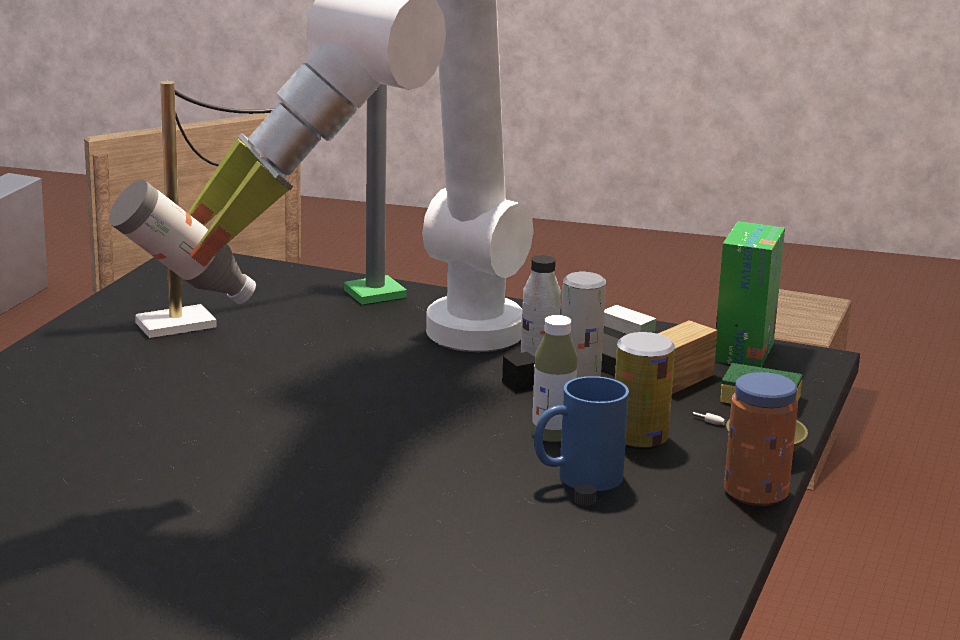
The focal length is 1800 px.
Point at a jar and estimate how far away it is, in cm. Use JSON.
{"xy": [761, 439], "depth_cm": 191.6}
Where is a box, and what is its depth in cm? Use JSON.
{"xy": [748, 293], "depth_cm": 227.0}
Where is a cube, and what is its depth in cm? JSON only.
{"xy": [519, 371], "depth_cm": 220.5}
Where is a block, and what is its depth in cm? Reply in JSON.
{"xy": [628, 320], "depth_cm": 238.9}
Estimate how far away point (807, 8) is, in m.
5.118
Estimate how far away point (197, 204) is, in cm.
189.8
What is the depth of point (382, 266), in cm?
247.9
